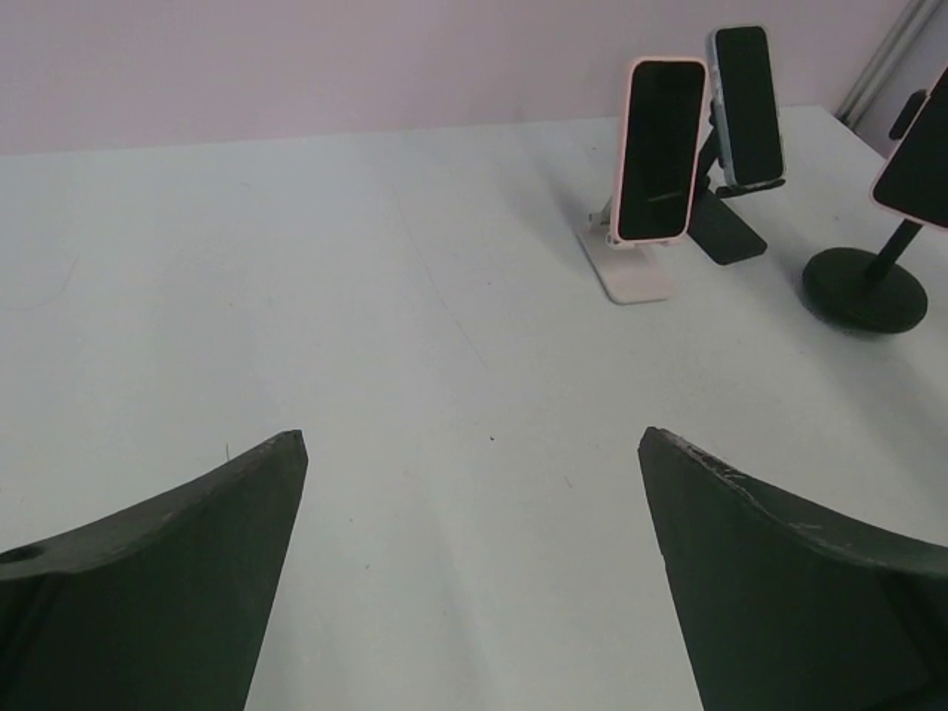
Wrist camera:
Q1. From the wrist camera view, is the white stand at [630, 273] on the gripper's left side?
A1. no

Q2. From the wrist camera view, is the pink-cased phone at [616, 243] on the gripper's left side?
A2. no

Q3. How far must the end effector move forward until its tips are level with the white stand at [630, 273] in cm?
A3. 34.0 centimetres

Q4. distance camera the pink-cased phone at [616, 243]
Report lengths in cm.
A4. 52.0 centimetres

